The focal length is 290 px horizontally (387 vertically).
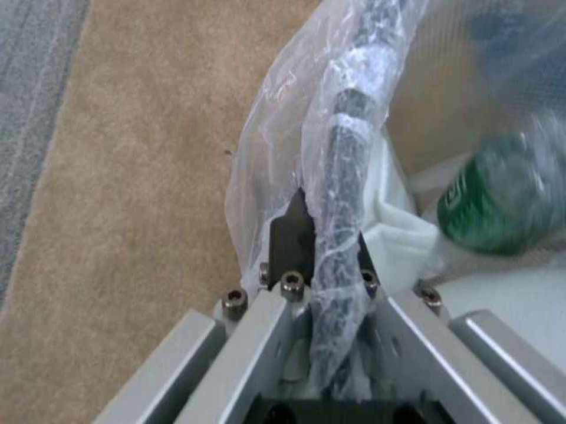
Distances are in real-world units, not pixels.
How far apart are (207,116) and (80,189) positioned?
0.660 ft

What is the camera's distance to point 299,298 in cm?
9.9

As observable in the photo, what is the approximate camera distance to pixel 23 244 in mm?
369

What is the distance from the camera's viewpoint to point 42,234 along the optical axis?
377 mm

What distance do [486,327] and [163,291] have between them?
1.202 ft

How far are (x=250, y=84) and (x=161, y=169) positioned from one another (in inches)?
7.49

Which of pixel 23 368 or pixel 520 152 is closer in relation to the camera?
pixel 520 152

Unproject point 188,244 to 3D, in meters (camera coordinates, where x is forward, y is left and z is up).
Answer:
(0.398, 0.130, -0.034)

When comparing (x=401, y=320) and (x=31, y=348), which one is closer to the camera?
(x=401, y=320)

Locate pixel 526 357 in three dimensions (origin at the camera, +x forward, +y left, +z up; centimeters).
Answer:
(6.9, -5.9, -2.6)

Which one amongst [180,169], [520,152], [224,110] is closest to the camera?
[520,152]

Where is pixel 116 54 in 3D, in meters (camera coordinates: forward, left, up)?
(0.496, 0.288, 0.206)

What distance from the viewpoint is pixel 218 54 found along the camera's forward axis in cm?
52.3

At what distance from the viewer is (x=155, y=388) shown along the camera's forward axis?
6.4 cm

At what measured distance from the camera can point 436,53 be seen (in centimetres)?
15.8

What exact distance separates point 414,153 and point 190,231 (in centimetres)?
30.2

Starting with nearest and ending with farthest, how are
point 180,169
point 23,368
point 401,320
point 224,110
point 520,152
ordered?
point 401,320, point 520,152, point 23,368, point 180,169, point 224,110

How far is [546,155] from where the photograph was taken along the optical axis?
0.551 ft

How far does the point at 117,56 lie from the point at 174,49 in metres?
0.097

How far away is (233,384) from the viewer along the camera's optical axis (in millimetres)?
65

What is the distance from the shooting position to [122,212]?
0.401m

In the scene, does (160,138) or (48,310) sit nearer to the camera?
(48,310)

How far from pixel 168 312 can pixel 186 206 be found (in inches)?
4.52
